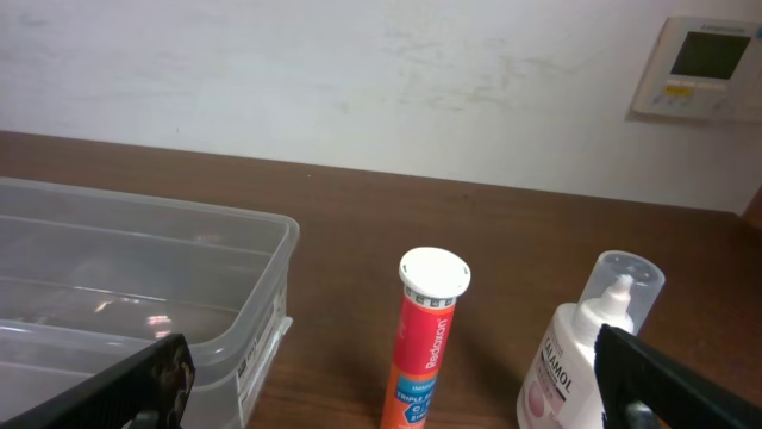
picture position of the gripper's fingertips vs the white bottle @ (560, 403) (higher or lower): higher
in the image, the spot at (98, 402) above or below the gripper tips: below
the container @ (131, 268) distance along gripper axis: 8 in
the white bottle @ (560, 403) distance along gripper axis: 3 in
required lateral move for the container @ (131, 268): left
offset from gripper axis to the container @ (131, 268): 8 in left / 4 in down
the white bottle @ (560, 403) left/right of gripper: right
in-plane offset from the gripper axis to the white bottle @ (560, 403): 4 in right / 5 in down
